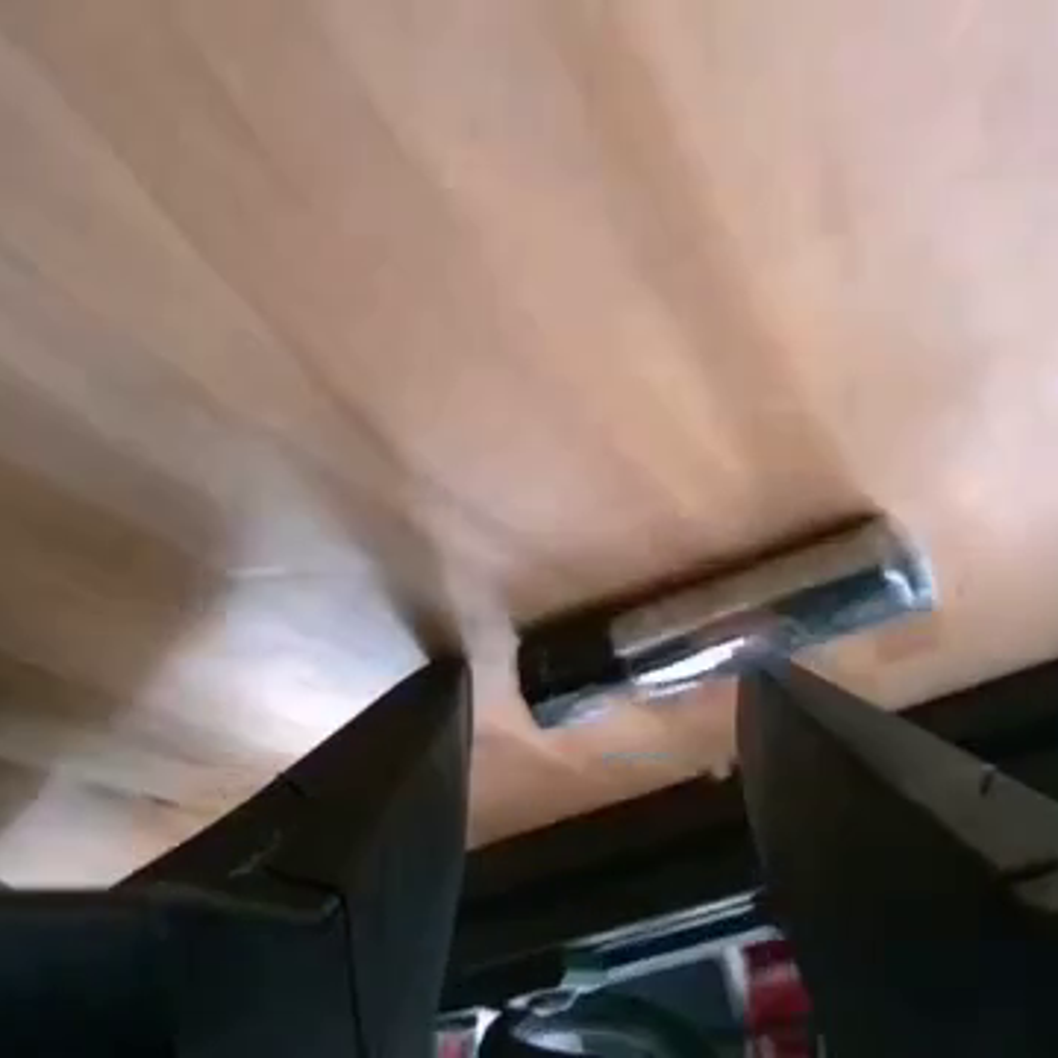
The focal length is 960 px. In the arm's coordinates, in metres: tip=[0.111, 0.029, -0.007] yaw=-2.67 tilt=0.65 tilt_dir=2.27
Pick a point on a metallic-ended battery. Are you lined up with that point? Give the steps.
Metallic-ended battery: pixel (730, 633)
Where the gripper would land if lowered straight down: (620, 697)
Offset right in the image: about 0.012 m
Offset up in the image: about 0.010 m
Image right, in the arm's axes = (cos(yaw), sin(yaw)) = (cos(-2.67), sin(-2.67)) = (-0.891, -0.454)
Image up, in the arm's axes = (-sin(yaw), cos(yaw)) = (0.454, -0.891)
Move = offset right * image right + offset up * image up = 0.012 * (-0.891, -0.454) + 0.010 * (0.454, -0.891) = (-0.006, -0.014) m
Target = tip + move = (0.111, 0.029) + (-0.006, -0.014) = (0.105, 0.015) m
Distance to move = sqrt((-0.006)^2 + (-0.014)^2) = 0.015 m
Lined up (within 0.02 m)? 0.015 < 0.02, so yes
